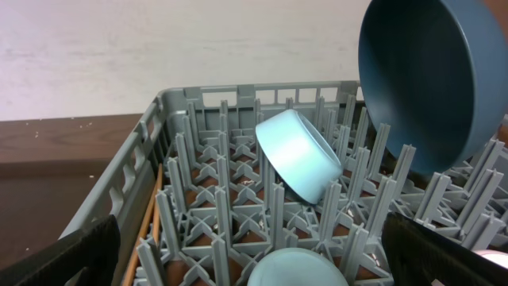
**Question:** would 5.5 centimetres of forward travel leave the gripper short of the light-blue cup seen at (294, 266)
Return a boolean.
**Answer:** false

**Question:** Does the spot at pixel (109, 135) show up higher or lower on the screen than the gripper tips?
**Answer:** higher

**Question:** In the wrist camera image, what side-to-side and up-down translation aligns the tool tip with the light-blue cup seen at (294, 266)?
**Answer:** 2.4 centimetres right, 5.6 centimetres down

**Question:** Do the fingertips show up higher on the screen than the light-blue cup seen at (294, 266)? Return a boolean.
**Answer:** true

